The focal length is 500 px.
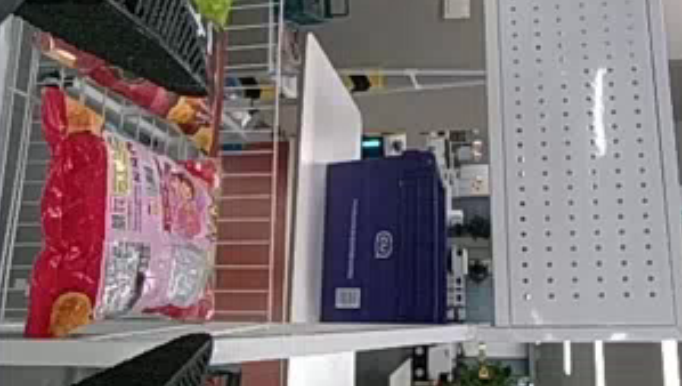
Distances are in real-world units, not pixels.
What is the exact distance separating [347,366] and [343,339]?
4.156ft

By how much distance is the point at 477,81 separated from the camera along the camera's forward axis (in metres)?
2.300

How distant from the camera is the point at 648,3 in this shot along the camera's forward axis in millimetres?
523

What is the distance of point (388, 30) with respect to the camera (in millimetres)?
2475

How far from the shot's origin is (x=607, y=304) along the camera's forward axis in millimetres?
466

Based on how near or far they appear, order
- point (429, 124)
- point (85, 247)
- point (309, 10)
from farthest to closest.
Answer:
point (429, 124) → point (309, 10) → point (85, 247)

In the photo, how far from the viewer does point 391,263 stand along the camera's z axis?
1.355 metres

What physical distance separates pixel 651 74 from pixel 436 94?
2.048 m

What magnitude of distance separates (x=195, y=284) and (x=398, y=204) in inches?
37.75

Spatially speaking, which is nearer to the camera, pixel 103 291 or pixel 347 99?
pixel 103 291

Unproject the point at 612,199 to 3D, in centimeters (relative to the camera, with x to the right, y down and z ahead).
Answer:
(28.4, 0.7, 48.6)

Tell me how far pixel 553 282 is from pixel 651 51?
27.9 cm

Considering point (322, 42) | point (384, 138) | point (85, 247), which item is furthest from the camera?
point (384, 138)

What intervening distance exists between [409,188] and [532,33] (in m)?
0.857

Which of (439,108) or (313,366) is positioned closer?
(313,366)

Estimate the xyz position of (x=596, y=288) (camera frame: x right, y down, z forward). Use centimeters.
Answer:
(26.0, 9.7, 47.2)

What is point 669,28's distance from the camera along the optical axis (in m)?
2.060

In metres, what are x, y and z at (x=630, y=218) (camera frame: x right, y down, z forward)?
(0.300, 0.025, 0.478)

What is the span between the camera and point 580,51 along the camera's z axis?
0.531 meters

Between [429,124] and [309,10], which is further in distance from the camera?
[429,124]

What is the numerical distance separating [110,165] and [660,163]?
51.2cm

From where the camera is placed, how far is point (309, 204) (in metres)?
1.397

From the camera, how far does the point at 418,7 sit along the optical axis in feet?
8.029
